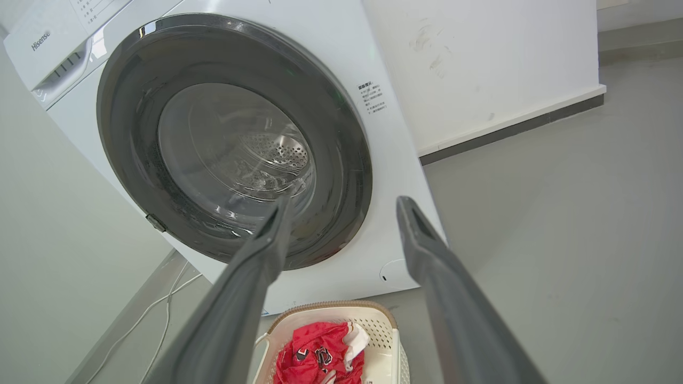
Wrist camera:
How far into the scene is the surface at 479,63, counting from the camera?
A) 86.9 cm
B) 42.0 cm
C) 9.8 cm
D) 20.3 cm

A

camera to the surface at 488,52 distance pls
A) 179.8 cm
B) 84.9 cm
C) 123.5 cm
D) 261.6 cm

B

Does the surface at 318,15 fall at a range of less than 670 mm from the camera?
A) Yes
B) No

A

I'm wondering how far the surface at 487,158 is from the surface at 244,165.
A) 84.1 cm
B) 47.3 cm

A

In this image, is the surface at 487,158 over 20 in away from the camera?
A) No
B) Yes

B

